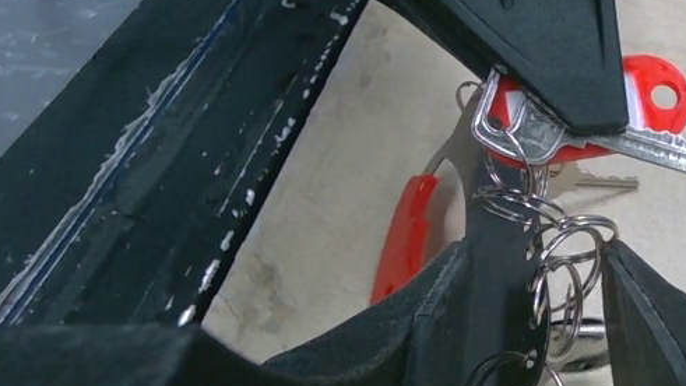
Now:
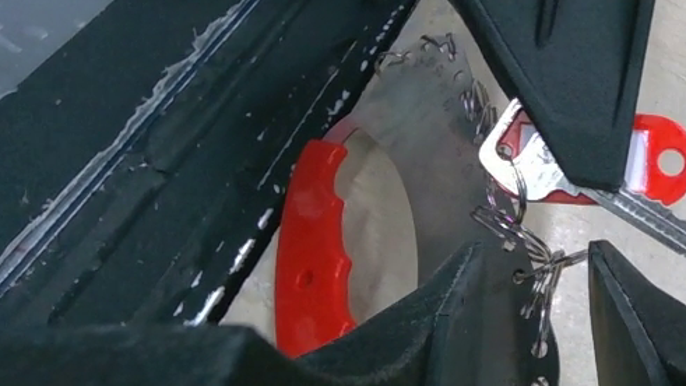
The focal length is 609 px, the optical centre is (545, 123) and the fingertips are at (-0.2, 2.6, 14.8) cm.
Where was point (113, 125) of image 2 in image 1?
[82, 182]
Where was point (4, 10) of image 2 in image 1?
out of view
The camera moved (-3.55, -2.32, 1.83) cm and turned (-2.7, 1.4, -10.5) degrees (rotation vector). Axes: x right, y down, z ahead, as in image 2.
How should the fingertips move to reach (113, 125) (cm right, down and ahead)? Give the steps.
Match in image 1: (82, 182)
Lens distortion: small
With the camera's turn undone = (82, 182) rotated by (2.7, -1.4, 10.5) degrees = (58, 66)
Parallax in y = 66 - 125 = -59 px
Pixels from centre = 66 - 123 = -57 px
Depth = (focal length * move down - pixels from centre * move ahead) / parallax = (609 * (-2.32) - (-57) * 1.83) / (-59) = (-1412.88 - (-104.31)) / (-59) = -1308.57 / (-59) = 22.2 cm
Right of the camera ≈ -15.9 cm
Down from the camera ≈ 0.1 cm
From the fingertips = (right, down, depth) - fingertips = (-15.9, 0.1, 22.2) - (-0.2, 2.6, 14.8) = (-15.7, -2.5, 7.4) cm
Between the fingers? no
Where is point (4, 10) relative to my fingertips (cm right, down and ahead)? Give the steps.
Match in image 1: out of view, so can't triangulate
Estimated depth ≈ 24.4 cm
Right of the camera ≈ -22.0 cm
Down from the camera ≈ -4.6 cm
From the fingertips = (right, down, depth) - fingertips = (-22.0, -4.6, 24.4) - (-0.2, 2.6, 14.8) = (-21.8, -7.2, 9.6) cm
Between the fingers? no
